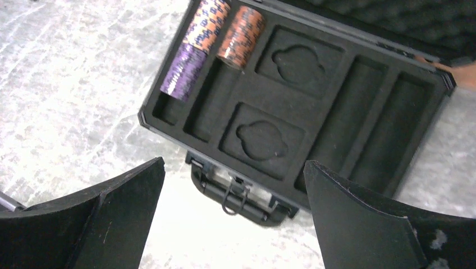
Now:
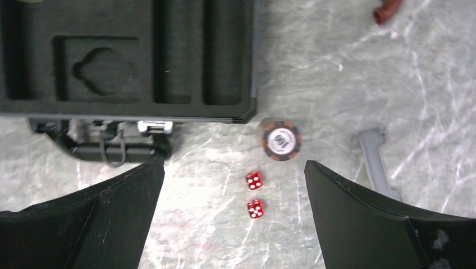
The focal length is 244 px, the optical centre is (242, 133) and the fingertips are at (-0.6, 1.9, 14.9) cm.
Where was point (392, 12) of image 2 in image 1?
out of view
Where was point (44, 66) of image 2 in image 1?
[222, 120]
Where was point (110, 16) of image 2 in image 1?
[290, 106]
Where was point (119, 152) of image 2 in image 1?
[237, 203]
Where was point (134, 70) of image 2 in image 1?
[285, 149]
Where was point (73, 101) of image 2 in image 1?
[226, 152]
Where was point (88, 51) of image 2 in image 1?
[257, 120]
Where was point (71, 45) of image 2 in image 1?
[244, 110]
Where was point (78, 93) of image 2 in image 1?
[233, 148]
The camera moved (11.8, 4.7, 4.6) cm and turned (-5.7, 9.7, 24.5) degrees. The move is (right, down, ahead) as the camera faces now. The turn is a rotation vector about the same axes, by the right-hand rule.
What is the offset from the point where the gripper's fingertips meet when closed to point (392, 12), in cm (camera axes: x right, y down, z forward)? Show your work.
Match in image 1: out of view, so can't triangulate
Depth by eye ≈ 27.5 cm
Right of the camera ≈ 17.1 cm
Down from the camera ≈ -13.9 cm
Offset = (right, down, depth) - fingertips = (17.1, -13.9, 27.5) - (-0.6, 1.9, 14.9) = (17.7, -15.8, 12.6) cm
Would closing now pinch that exact spot? no
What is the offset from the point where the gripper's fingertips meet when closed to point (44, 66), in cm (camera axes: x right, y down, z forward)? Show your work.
Match in image 1: (222, 120)
Lens distortion: small
Corrected for the turn = (222, 120) rotated by (5.7, -9.7, -24.5) degrees = (171, 114)
Disparity in x = 171 - 44 = 127 px
Pixels from centre = 171 - 242 = -71 px
Depth = (focal length · move right - pixels from centre · move ahead) / disparity = (244 · 11.8 - (-71) · 4.6) / 127 = (2879.2 - (-326.6)) / 127 = 3205.8 / 127 = 25.2 cm
Right of the camera ≈ -20.7 cm
Down from the camera ≈ -7.0 cm
Offset = (right, down, depth) - fingertips = (-20.7, -7.0, 25.2) - (-0.6, 1.9, 14.9) = (-20.1, -8.9, 10.3) cm
Would closing now pinch that exact spot? no
